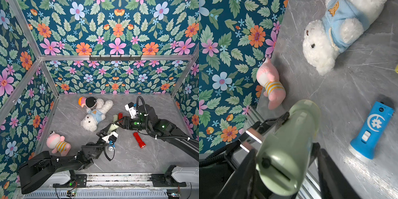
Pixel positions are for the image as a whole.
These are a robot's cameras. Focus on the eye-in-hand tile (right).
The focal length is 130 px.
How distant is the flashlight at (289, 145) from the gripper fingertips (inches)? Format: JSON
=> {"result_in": 0.3}
